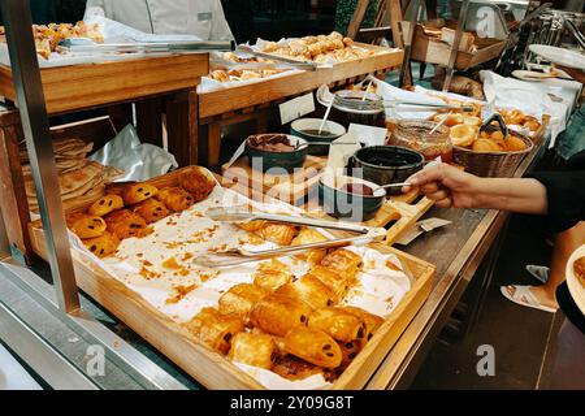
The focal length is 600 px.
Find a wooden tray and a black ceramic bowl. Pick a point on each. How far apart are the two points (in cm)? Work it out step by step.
Wooden tray: at (208, 359), depth ≈ 74.2 cm
Black ceramic bowl: at (386, 165), depth ≈ 117.4 cm
Gap in the image plane ≈ 39.4 cm
Depth gap = 117.4 - 74.2 = 43.2 cm
Total distance = √(gap in the image plane² + depth gap²) = √(39.4² + 43.2²) = 58.5 cm
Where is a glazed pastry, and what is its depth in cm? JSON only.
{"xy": [280, 315], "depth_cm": 80.9}
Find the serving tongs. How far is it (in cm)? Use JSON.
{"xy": [284, 251], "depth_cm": 93.5}
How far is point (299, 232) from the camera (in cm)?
102.7
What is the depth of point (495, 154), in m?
1.322
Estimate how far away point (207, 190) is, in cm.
111.8
